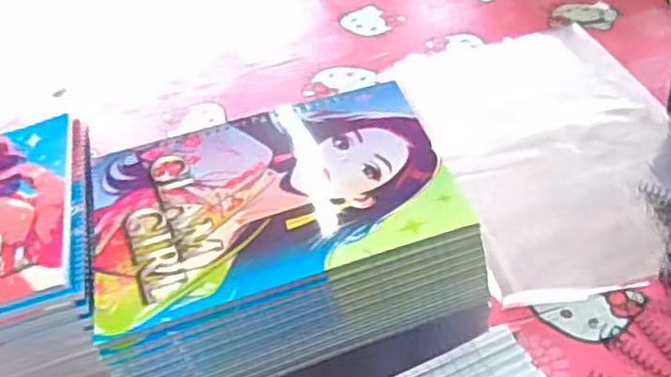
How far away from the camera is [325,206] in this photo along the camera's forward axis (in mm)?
385

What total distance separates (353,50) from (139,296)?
0.565 m

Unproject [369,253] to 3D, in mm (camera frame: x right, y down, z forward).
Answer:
(18, 33, 352)

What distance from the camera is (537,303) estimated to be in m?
0.528

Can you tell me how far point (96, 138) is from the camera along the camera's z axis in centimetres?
76.9

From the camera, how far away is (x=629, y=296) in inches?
20.30

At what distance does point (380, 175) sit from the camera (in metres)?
0.399

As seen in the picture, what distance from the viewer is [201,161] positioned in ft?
1.414

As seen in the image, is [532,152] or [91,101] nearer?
[532,152]

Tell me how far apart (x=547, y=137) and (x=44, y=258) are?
456 millimetres

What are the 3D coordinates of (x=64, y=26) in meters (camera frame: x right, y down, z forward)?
(-0.394, -0.239, 1.065)

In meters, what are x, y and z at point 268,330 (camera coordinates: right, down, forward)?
(-0.033, 0.073, 0.359)

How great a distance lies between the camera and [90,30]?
1.040 m

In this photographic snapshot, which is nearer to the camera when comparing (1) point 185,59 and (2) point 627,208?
(2) point 627,208

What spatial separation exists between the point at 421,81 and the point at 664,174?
294 mm

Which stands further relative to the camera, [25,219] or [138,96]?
[138,96]

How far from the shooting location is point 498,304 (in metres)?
0.534

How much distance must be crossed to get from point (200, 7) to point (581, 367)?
2.584 feet

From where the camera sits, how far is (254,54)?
2.905 feet

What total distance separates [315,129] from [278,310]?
0.129 metres

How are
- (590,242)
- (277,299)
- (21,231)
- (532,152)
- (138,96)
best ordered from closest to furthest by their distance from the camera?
(277,299) < (21,231) < (590,242) < (532,152) < (138,96)

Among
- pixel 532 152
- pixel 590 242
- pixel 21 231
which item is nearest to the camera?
pixel 21 231

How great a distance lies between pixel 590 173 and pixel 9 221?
18.96 inches
